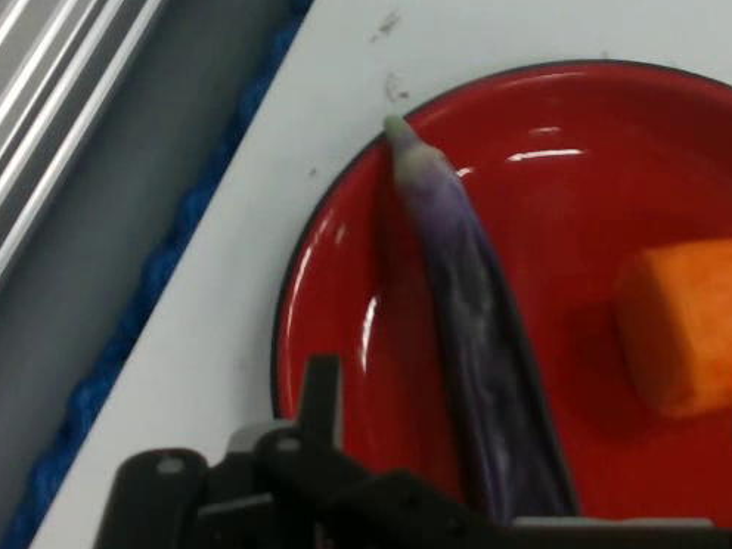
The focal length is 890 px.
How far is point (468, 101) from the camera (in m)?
0.379
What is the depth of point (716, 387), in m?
0.294
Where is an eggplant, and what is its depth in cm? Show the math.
Position in the image: (474, 331)
Edge pixels: (437, 329), (515, 306)
Size in pixels = √((515 − 437)² + (329 − 306)²) = 81 px
Real size ≈ 2.9 cm
Distance = focal length × real size / size in pixels = 890 × 2.9 / 81 = 31.9 cm
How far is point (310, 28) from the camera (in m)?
0.436
